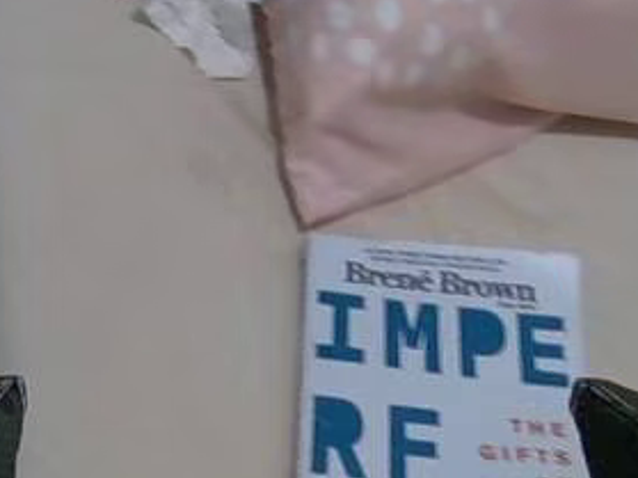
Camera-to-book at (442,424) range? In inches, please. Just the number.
18.6

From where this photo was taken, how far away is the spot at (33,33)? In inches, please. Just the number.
20.4

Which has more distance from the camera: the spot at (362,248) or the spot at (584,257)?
spot at (584,257)

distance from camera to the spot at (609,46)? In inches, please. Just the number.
24.2

